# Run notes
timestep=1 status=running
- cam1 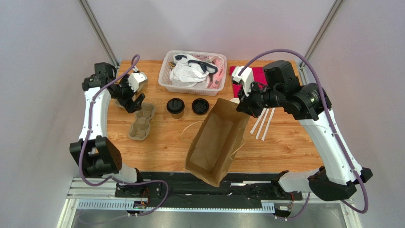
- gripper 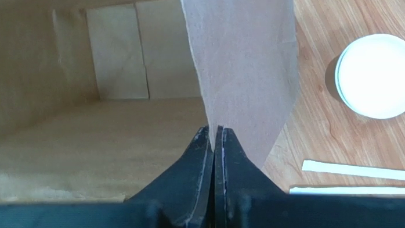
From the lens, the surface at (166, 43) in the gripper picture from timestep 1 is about 18.7 in away.
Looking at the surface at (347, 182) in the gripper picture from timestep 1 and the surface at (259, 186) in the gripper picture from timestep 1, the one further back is the surface at (347, 182) in the gripper picture from timestep 1.
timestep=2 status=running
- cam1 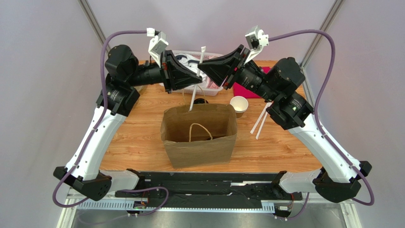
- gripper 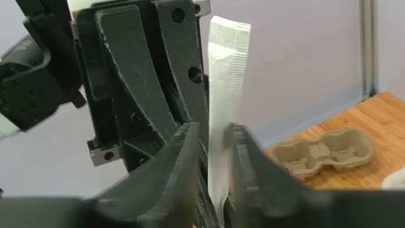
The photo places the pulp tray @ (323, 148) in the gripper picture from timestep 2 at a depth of 31.6 in.
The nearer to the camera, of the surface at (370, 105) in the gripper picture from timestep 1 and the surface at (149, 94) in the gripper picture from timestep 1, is the surface at (370, 105) in the gripper picture from timestep 1.
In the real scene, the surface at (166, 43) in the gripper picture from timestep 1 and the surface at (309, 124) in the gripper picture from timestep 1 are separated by 8.4 in, point to point.
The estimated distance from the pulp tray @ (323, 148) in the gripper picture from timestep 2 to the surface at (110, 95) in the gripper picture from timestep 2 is 26.6 in.
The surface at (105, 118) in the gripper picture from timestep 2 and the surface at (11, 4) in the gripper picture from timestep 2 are 20.5 in apart.
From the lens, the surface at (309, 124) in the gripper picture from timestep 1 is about 19.4 in away.
